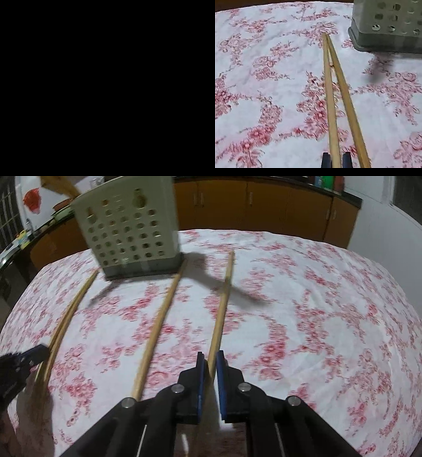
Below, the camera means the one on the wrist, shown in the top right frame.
Give the 3D distance separating the pale perforated utensil holder at pixel <412, 1> and the spot at pixel <337, 143>. Answer in mm. Digits only.
Answer: 168
If I drew a straight line from the spot at pixel <258, 99> to the spot at pixel <398, 49>, how long would it be (mm)? Digits only.
Answer: 173
i need the depth for the spot at pixel <360, 74>
Answer in mm. Digits only.
Answer: 192
How far from the spot at pixel <368, 145> is the spot at pixel <360, 74> (mm)? Digits only.
Answer: 80
How much farther into the scene does the spot at pixel <398, 49> lie than the spot at pixel <337, 143> (mm)? Digits only.
Answer: 92
Taking depth into account, what's the distance between the spot at pixel <339, 76> and the spot at pixel <227, 164> (mm)? Digits only.
Answer: 128
Please tell me the depth of the pale perforated utensil holder at pixel <412, 1> as seen from the camera. Answer in mm. Digits only.
Answer: 180
